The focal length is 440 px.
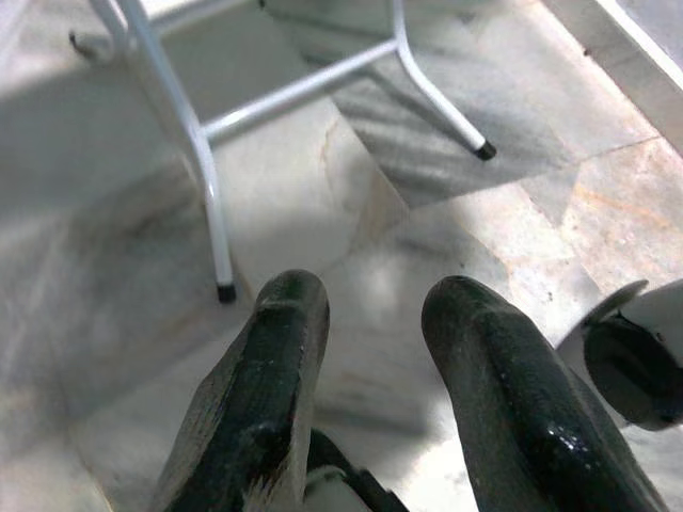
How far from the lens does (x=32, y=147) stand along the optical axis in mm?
802

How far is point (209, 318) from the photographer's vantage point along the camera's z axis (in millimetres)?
669

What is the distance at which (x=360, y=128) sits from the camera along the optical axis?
30.69 inches

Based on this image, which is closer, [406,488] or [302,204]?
[406,488]

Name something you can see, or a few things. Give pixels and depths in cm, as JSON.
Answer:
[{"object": "white table legs", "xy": [209, 180], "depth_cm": 63.7}]

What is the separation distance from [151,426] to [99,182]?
44.2 cm

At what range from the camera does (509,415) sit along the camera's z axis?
0.060 metres

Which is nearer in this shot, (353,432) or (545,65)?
(353,432)

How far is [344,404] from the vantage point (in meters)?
0.630

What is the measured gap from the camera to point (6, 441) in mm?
608

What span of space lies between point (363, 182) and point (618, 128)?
1.610 feet

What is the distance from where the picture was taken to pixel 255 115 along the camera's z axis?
2.127 feet

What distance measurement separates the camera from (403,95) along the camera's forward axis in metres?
0.802

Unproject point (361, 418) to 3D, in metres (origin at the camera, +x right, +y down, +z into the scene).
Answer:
(0.021, 0.232, 0.625)

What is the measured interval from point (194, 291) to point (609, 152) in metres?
0.766

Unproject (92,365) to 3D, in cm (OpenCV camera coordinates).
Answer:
(-37.9, 16.0, 64.3)

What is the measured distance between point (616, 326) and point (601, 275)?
1.494ft
